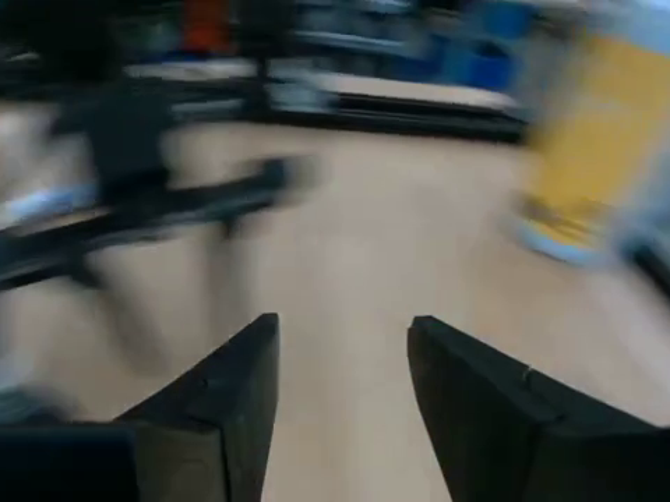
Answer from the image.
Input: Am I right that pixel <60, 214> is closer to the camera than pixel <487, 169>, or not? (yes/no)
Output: yes
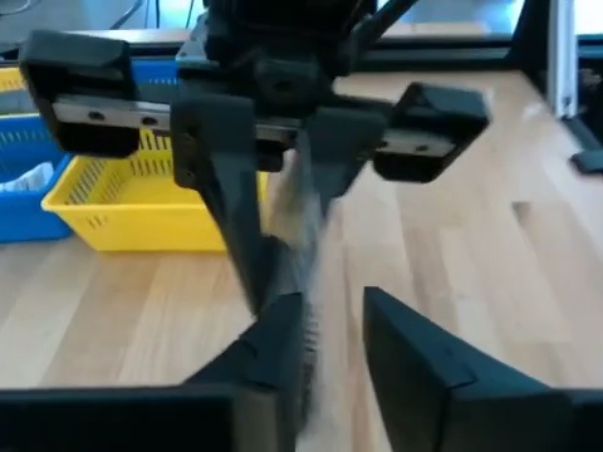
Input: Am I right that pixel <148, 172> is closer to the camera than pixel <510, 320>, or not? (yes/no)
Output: no
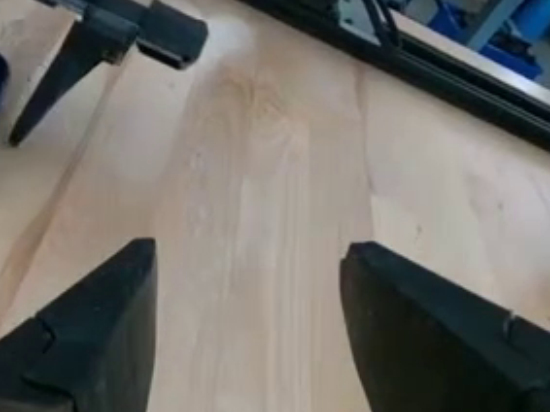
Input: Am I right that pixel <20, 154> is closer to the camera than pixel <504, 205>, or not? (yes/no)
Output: yes
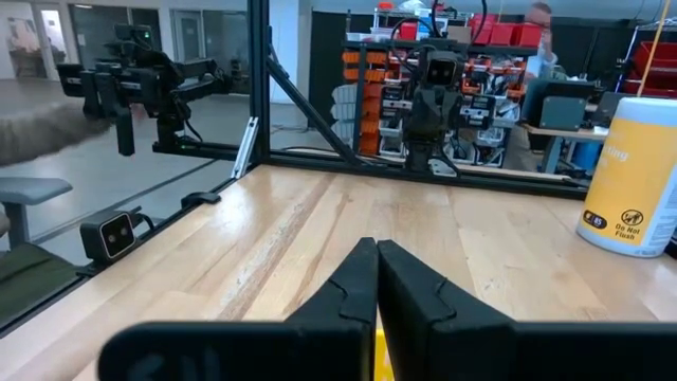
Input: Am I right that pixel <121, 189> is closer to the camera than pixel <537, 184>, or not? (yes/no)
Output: no
